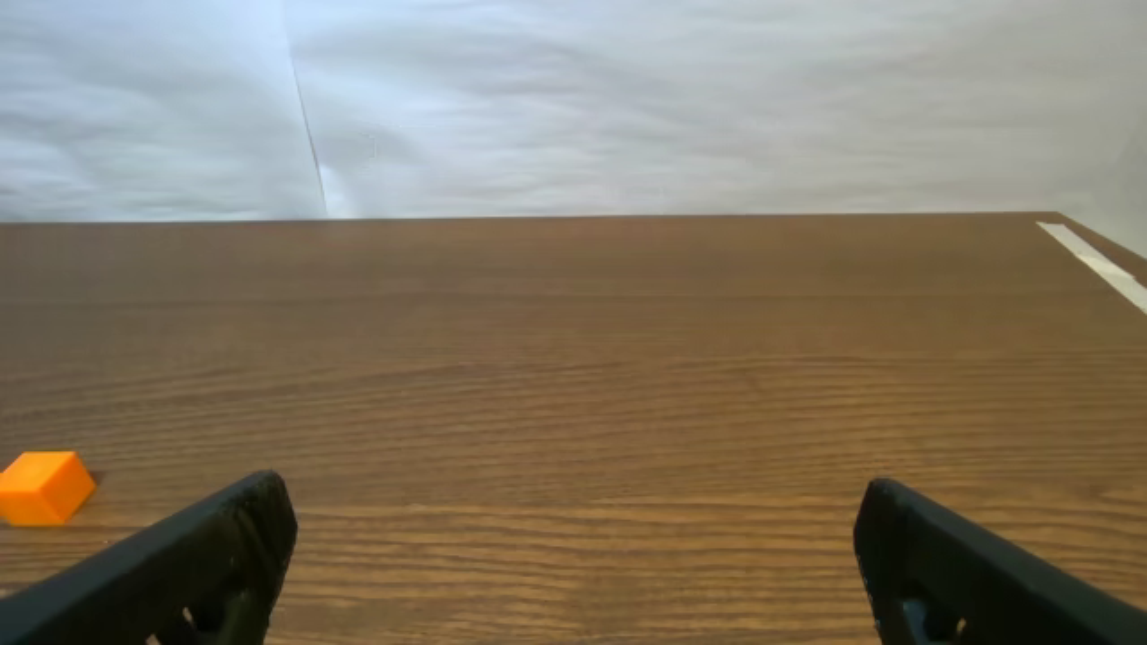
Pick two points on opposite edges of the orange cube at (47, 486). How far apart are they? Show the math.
True span: about 3.6 cm
Edges: (47, 452), (47, 524)
Span in pixels = 524 - 452 = 72 px
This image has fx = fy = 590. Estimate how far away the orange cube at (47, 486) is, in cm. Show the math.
Distance from the camera = focal length * true span / span in pixels = 590 * 3.6 / 72 = 29.5 cm
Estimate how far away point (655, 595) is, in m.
0.267
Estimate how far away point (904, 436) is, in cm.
35.4
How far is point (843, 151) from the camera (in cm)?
60.5
